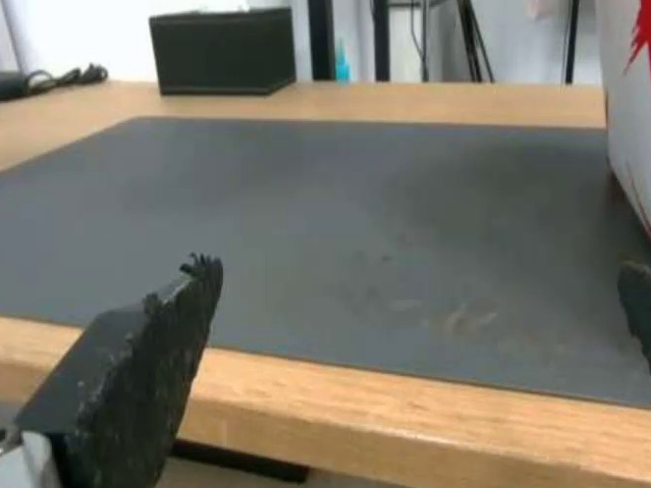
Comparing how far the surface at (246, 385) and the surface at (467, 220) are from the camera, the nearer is the surface at (246, 385).
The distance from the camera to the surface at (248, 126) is 0.633 metres.
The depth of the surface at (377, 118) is 0.631 metres.
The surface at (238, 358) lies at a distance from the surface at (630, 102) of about 0.245 metres.
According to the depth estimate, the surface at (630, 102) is 0.256 metres from the camera.
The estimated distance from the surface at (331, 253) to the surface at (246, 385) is 0.111 metres.
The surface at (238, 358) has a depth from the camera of 0.265 metres.
